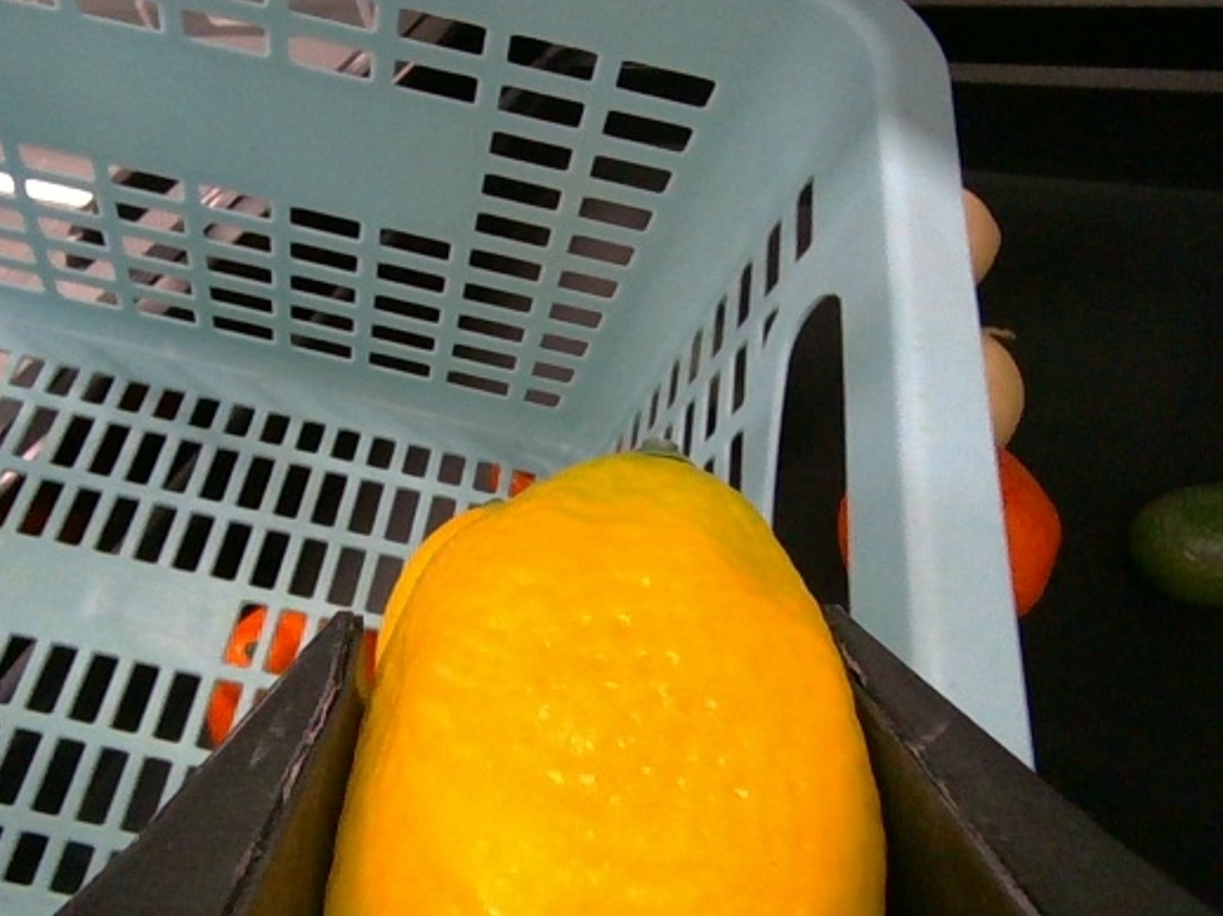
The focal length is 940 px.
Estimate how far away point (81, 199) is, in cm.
31.3
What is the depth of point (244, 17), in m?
0.24
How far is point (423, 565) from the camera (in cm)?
9.3
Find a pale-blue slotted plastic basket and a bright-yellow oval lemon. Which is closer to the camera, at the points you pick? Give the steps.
Pale-blue slotted plastic basket: pixel (336, 50), depth ≈ 25.9 cm
Bright-yellow oval lemon: pixel (605, 782), depth ≈ 7.0 cm
Compare the depths: 7.0 < 25.9
Closer: bright-yellow oval lemon
